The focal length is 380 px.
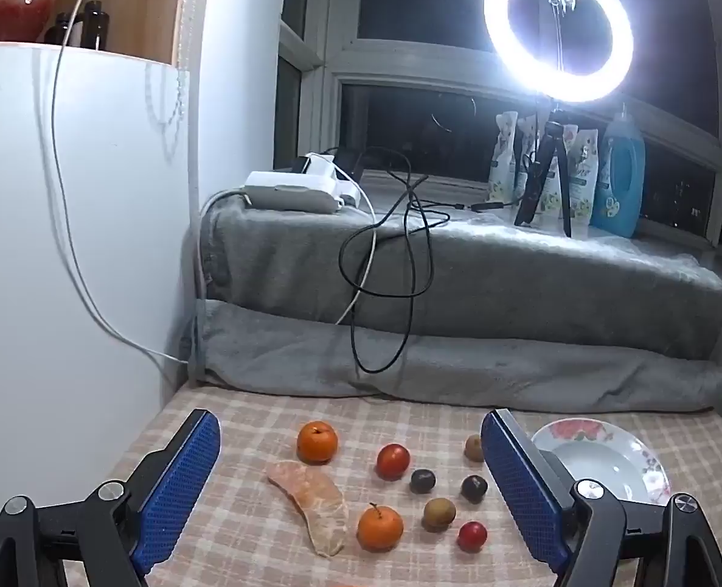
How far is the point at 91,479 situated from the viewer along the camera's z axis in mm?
265

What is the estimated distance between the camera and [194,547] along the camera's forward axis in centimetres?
23.1

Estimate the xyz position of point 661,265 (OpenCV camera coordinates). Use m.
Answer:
(0.437, -0.046, 0.413)

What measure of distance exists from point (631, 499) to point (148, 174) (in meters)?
0.621

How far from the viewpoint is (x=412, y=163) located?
1.159 m

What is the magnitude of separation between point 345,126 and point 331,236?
0.840 metres

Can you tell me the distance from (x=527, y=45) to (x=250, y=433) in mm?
666

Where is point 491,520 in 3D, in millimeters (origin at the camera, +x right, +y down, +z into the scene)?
(121, 204, 280)

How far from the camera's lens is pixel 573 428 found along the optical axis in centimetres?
35.5

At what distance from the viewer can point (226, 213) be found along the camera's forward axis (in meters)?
0.451

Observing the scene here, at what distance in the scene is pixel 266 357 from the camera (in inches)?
17.65

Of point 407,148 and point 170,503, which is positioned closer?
point 170,503

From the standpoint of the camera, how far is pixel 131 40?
350 mm

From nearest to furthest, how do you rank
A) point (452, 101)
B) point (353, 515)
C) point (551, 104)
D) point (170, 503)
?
point (170, 503) → point (353, 515) → point (551, 104) → point (452, 101)

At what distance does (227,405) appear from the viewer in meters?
0.411

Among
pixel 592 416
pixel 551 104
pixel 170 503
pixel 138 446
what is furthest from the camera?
pixel 551 104

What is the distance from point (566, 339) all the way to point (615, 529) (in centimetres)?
45.8

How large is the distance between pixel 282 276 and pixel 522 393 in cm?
33.6

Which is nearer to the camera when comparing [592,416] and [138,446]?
[138,446]

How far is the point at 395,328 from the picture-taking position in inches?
18.65

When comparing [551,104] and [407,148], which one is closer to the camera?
[551,104]

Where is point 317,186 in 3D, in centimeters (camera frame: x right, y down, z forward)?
(-5.4, -13.5, 45.6)

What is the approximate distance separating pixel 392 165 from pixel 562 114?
725mm
